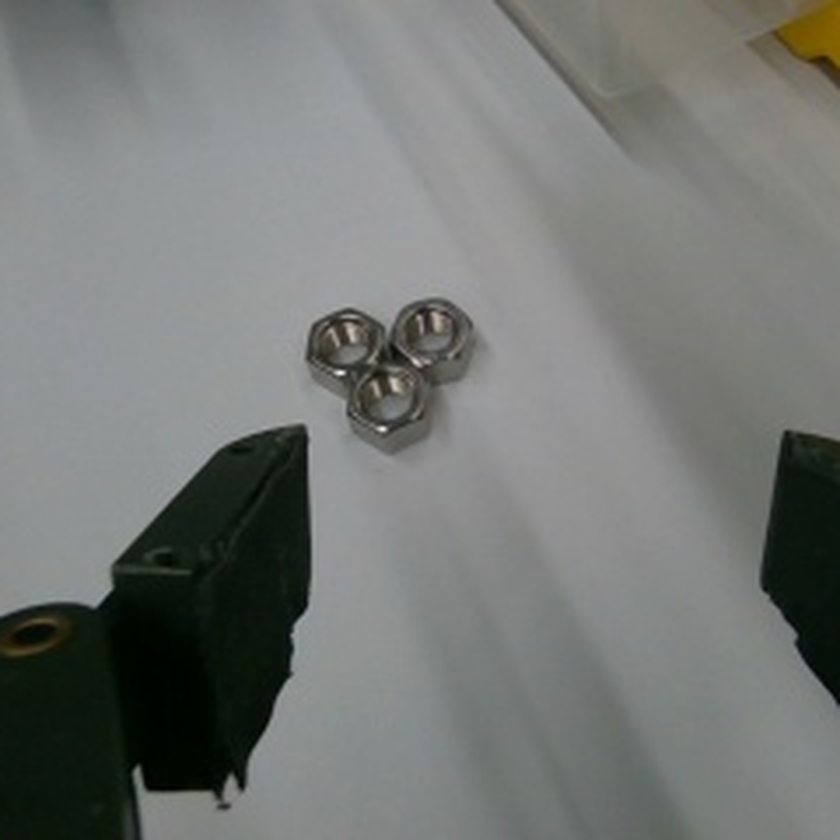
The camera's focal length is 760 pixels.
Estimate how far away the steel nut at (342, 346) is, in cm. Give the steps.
Real size ≈ 2.3 cm
Opposite edges: (317, 375), (370, 315)
Size in pixels = sqrt((370 - 317)^2 + (375 - 315)^2) = 80 px
Depth = focal length * real size / size in pixels = 760 * 2.3 / 80 = 21.8 cm
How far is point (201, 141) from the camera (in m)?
0.271
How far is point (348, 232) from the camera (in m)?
0.246
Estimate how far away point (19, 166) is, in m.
0.271
